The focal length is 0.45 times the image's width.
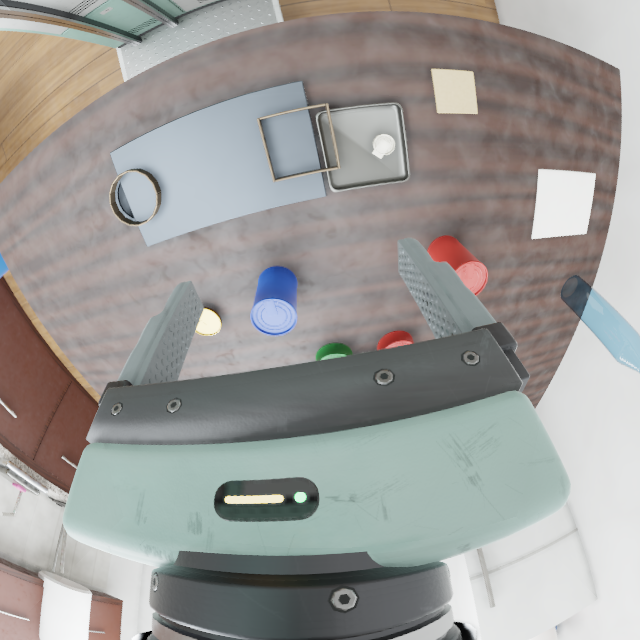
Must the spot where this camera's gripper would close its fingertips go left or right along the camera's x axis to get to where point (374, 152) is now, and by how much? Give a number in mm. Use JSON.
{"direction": "right", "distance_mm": 82}

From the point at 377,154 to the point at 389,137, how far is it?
0.092ft

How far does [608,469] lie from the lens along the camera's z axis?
0.607 meters

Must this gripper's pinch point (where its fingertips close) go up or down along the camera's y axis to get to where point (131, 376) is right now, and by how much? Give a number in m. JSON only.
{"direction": "down", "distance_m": 0.045}

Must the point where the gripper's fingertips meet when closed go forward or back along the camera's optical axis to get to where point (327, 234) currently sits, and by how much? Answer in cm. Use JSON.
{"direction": "forward", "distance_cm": 25.3}

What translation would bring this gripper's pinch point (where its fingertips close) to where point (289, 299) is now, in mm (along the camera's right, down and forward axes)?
(-26, -3, 225)

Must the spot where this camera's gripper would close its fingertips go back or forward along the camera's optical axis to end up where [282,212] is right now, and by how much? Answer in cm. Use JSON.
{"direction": "forward", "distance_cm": 22.9}

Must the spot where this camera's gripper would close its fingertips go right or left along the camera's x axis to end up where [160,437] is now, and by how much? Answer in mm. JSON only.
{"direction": "left", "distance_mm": 23}

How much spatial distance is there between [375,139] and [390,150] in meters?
0.025

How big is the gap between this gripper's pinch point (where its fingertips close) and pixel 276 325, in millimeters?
246

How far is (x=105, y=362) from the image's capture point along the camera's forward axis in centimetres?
53.6

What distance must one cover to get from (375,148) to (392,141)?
0.083 ft

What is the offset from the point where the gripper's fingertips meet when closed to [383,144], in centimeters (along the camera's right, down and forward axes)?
(9.3, -19.5, 16.1)

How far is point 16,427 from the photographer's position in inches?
40.50

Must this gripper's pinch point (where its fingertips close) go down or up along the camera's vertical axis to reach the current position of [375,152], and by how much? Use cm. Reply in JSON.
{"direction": "up", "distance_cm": 18.5}

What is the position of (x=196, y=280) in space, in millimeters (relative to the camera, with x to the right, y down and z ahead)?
(-198, -63, 434)

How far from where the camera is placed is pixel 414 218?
1.289ft

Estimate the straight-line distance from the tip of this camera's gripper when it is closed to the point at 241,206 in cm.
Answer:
26.3

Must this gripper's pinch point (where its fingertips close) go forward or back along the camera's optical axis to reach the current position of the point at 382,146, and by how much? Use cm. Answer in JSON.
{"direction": "forward", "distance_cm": 16.2}

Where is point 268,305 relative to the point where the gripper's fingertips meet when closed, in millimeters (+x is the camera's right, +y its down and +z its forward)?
(-52, 5, 216)
